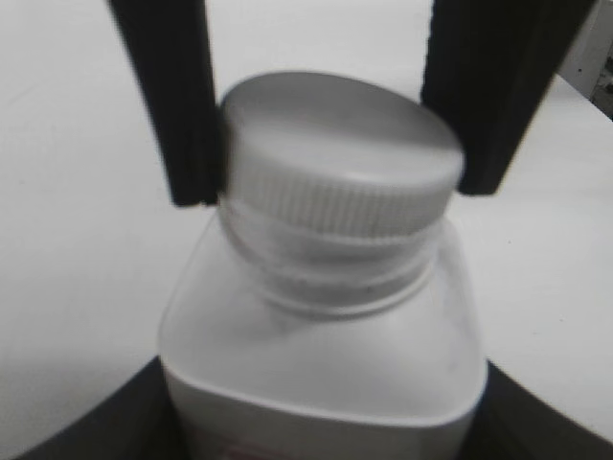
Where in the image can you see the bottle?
(322, 335)

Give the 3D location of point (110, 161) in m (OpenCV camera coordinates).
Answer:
(-0.104, -0.028, 0.252)

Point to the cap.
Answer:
(339, 158)

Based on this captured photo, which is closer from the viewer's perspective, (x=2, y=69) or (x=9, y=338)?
(x=9, y=338)

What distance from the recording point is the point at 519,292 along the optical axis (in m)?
0.190

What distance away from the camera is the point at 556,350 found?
0.170 meters

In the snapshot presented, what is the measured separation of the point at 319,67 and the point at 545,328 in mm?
238

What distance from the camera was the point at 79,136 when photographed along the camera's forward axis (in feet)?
0.885

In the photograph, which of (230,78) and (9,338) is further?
(230,78)

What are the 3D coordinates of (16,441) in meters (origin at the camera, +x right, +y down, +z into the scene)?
(-0.088, 0.069, 0.144)

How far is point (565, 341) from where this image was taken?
0.173 m

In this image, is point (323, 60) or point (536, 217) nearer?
point (536, 217)

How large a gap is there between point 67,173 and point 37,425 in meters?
0.136

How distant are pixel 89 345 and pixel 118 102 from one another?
0.180 meters

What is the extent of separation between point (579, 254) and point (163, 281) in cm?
17.8

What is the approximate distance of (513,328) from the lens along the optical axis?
17.7 centimetres

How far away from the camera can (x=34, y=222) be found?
0.711 feet

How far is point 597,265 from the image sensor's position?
0.661 feet

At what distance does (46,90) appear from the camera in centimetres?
30.9
